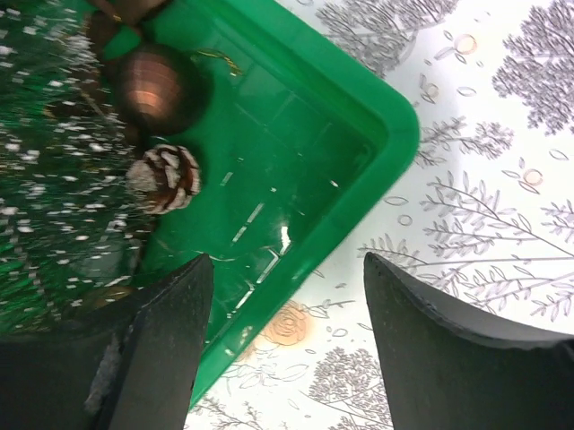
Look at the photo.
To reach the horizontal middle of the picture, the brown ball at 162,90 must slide right.
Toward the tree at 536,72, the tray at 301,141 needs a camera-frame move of 11 cm right, 2 cm up and 4 cm back.
